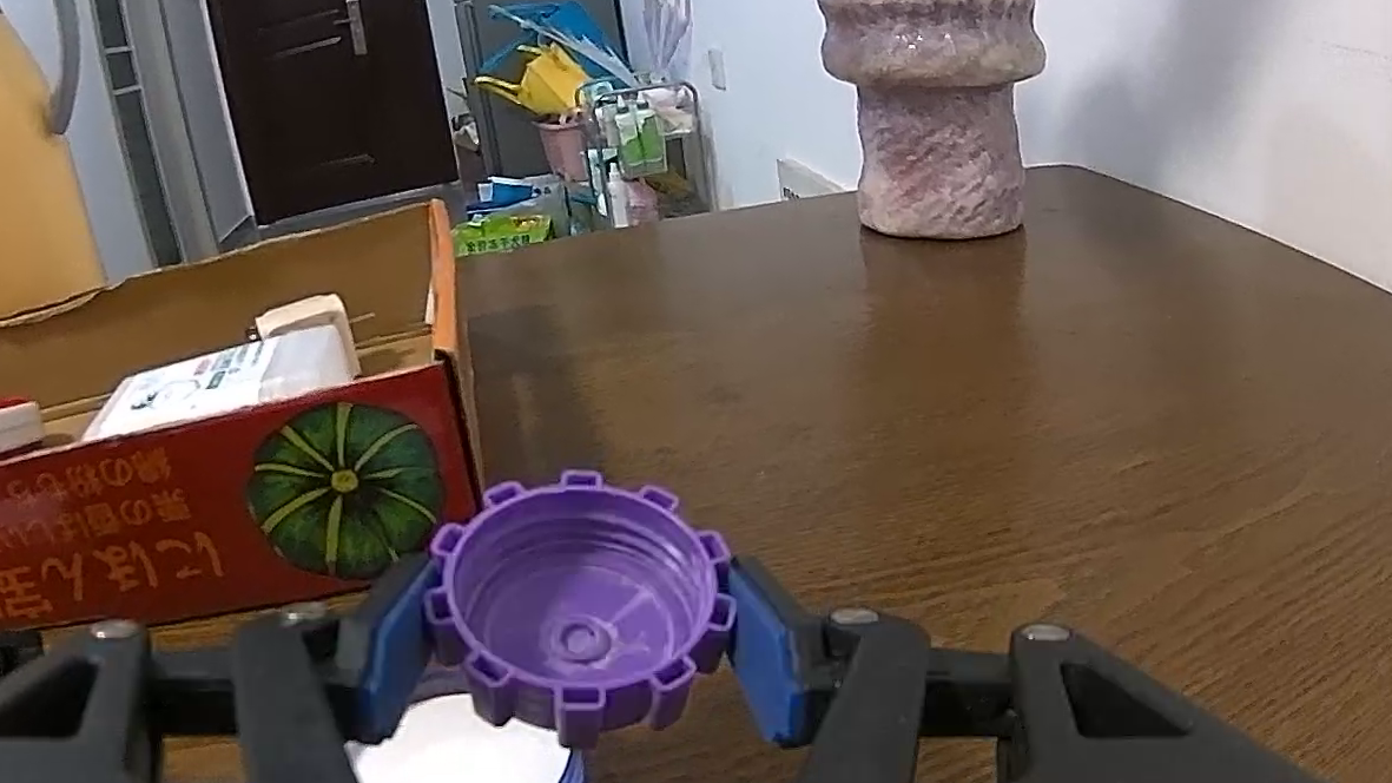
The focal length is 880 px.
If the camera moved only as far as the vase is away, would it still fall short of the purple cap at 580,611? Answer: no
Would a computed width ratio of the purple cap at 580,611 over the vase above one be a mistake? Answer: yes
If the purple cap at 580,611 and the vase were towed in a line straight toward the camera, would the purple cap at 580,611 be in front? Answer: yes
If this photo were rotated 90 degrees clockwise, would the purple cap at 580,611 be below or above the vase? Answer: above
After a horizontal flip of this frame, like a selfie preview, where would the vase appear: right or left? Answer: left
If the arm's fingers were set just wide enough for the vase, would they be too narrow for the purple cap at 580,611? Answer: no
